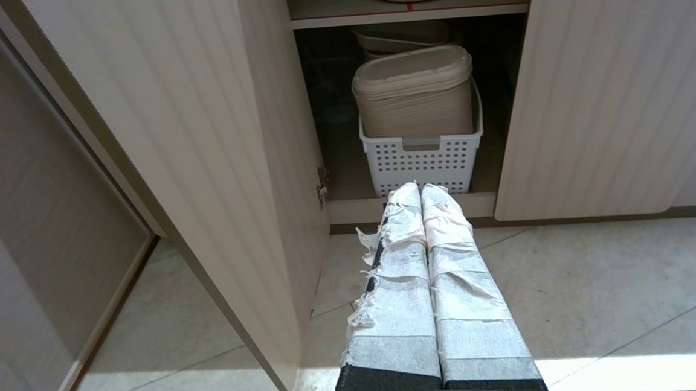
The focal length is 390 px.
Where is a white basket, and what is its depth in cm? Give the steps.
Pixel: (433, 160)
Endpoints: (368, 165), (481, 134)
Size in pixels = √((481 - 368)² + (165 - 134)²) = 117 px
Actual size ≈ 24.8 cm
Depth = focal length × actual size / size in pixels = 390 × 24.8 / 117 = 82.7 cm
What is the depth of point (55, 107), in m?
0.725
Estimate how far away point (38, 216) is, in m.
0.682
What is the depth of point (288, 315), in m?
0.656
